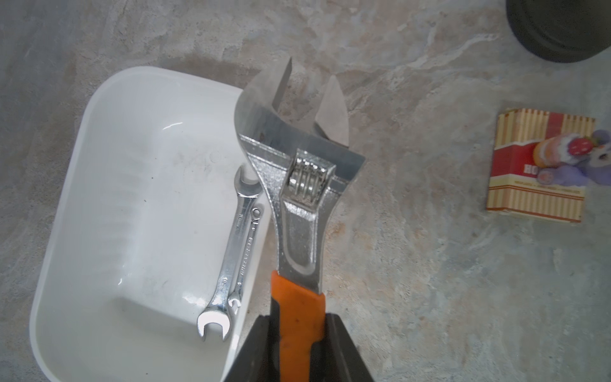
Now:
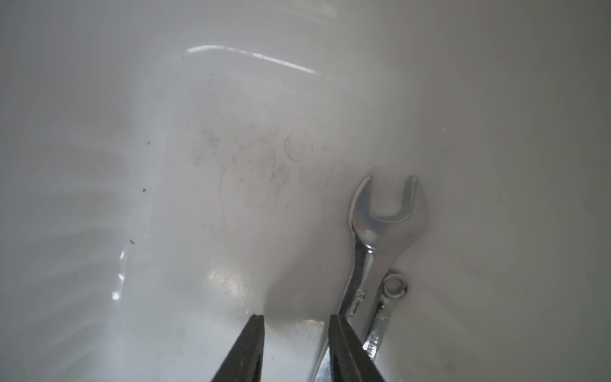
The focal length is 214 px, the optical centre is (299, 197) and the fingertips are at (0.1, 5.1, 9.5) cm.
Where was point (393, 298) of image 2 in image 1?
[257, 219]
